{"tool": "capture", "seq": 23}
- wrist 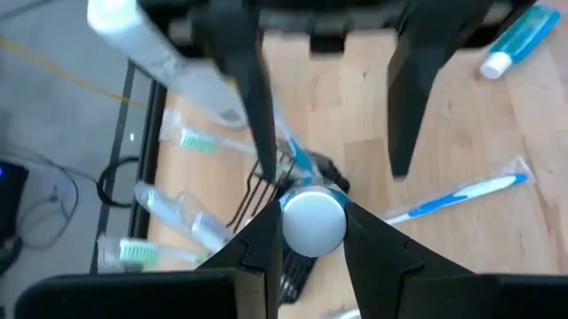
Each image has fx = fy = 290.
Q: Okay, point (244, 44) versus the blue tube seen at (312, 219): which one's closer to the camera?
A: blue tube seen at (312, 219)
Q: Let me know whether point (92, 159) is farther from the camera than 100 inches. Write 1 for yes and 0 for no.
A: 0
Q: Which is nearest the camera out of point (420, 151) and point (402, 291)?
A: point (402, 291)
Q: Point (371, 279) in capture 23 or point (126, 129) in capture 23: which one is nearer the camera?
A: point (371, 279) in capture 23
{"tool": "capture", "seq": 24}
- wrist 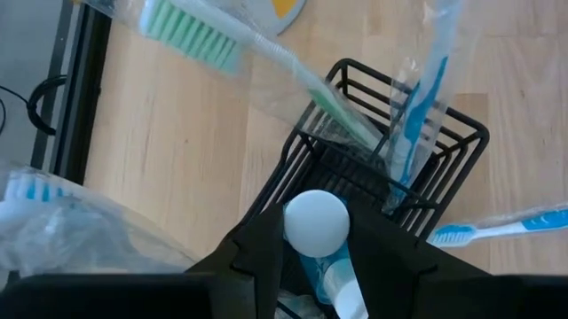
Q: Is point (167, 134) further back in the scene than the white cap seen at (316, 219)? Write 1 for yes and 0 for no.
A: 1
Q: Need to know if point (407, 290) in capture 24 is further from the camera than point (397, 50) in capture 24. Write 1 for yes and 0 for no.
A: 0
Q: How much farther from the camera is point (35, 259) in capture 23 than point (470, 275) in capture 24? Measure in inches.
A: 63.5
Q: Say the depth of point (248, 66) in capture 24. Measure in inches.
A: 3.7
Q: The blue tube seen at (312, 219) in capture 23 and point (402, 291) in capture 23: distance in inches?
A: 1.5
